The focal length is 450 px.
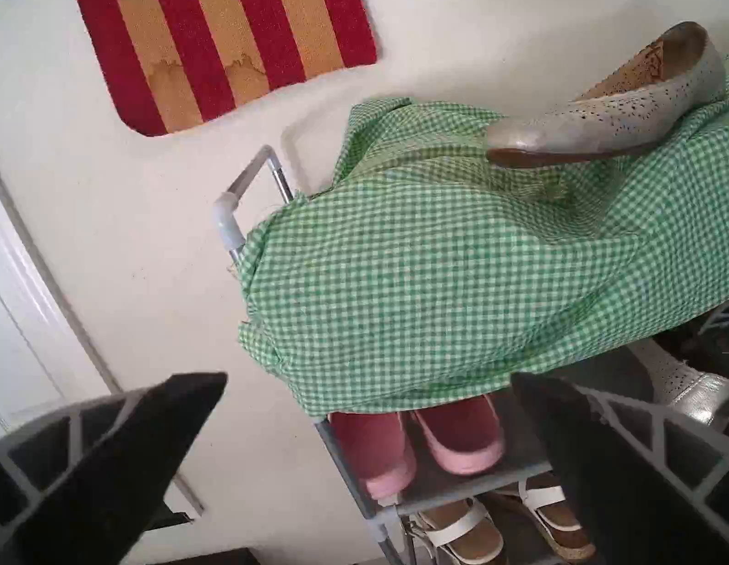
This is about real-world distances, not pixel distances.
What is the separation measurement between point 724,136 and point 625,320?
149mm

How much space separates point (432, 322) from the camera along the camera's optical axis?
292 mm

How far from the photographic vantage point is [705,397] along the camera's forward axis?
1.125 feet

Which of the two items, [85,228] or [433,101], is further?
[85,228]

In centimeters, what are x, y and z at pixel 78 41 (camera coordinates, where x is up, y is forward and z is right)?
(31.5, 52.1, -37.8)

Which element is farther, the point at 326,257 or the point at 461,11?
the point at 461,11

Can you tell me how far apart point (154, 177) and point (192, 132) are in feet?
0.278

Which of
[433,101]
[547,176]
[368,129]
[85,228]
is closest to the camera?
[547,176]

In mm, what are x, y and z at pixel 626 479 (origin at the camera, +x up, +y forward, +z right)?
(-34, 72, 45)

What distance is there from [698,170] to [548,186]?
0.120 meters

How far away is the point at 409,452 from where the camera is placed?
1.523 feet

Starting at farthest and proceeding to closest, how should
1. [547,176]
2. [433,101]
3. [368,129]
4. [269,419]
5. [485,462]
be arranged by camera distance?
[269,419] > [433,101] > [368,129] > [485,462] > [547,176]

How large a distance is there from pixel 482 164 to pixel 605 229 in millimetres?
116

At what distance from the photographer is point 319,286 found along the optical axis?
0.293m

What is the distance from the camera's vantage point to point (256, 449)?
0.788m

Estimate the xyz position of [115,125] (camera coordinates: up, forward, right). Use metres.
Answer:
(0.210, 0.566, -0.337)

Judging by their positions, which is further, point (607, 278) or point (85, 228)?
point (85, 228)

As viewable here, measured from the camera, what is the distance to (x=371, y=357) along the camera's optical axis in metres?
0.304

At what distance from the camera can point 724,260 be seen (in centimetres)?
28.0

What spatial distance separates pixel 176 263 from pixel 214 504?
1.638 feet

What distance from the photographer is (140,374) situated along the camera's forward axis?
0.720 metres

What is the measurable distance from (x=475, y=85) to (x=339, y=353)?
1.448 ft

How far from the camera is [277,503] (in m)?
0.844
